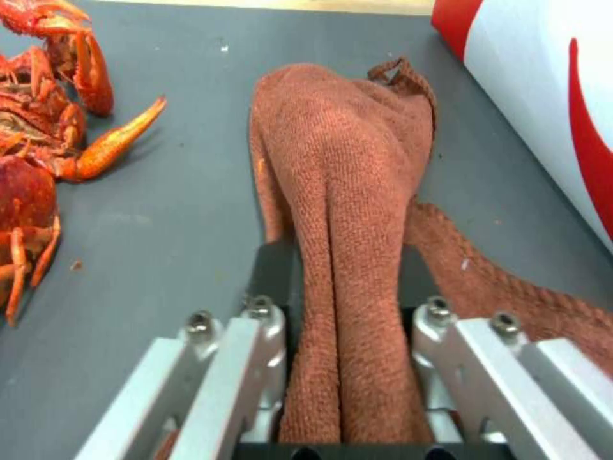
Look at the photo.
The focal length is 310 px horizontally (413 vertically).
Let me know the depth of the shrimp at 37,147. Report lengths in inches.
5.9
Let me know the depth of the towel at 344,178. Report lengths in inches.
4.2
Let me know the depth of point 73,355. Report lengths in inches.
4.2
